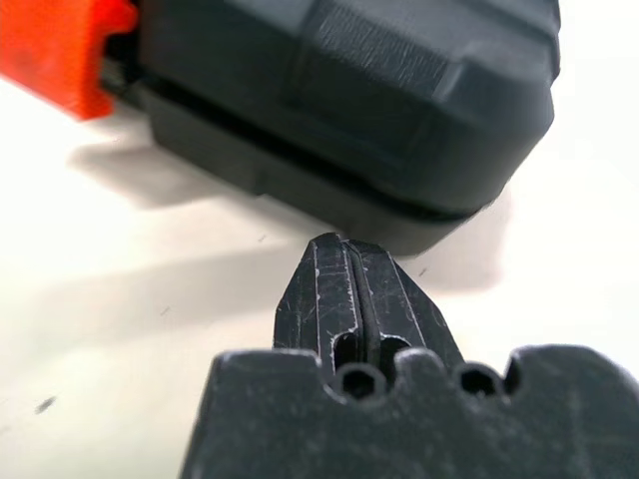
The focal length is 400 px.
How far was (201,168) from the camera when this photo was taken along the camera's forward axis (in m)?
0.117

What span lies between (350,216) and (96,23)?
67 millimetres

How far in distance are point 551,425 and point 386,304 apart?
0.028 metres

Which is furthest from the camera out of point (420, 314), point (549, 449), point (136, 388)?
point (136, 388)

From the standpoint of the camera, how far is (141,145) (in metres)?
0.119

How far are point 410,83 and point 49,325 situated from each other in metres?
0.097

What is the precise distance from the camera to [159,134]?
0.365ft

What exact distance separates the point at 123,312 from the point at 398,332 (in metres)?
0.072

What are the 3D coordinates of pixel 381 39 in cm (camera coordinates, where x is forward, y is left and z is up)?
(7.2, -1.2, 3.7)

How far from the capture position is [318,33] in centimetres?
7.0

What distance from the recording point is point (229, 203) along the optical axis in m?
0.117

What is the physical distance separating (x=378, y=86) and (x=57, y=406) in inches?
3.76

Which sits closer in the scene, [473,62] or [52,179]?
[473,62]

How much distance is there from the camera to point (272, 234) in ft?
0.378

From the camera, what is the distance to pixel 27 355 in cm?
8.8

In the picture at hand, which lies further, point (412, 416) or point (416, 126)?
point (416, 126)

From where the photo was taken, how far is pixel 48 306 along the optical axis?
0.095 metres

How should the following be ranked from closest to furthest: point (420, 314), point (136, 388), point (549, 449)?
point (549, 449) → point (420, 314) → point (136, 388)

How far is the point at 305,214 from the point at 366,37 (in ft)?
0.183

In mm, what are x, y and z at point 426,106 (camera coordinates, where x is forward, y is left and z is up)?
(72, -21, 24)

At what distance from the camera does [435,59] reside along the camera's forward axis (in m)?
0.072

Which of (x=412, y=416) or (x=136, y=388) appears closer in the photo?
(x=412, y=416)

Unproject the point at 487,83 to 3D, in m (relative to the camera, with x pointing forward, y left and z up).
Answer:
(0.073, -0.032, 0.029)
